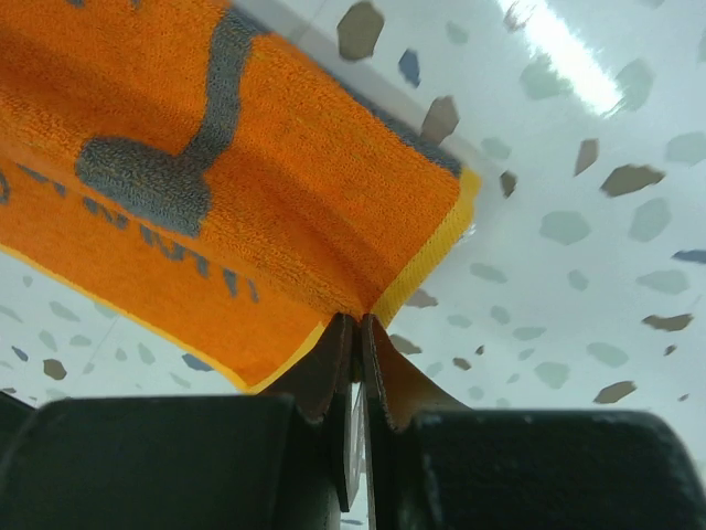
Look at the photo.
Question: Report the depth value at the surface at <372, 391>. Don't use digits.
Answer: eighty-two millimetres

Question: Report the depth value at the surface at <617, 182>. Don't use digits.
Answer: one hundred fifty-nine millimetres

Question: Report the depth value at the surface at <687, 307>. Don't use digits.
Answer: one hundred eighty-four millimetres

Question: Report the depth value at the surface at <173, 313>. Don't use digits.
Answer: two hundred eight millimetres

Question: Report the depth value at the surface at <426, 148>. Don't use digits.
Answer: one hundred fifty-six millimetres

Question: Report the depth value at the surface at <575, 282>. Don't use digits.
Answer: one hundred eighty-four millimetres

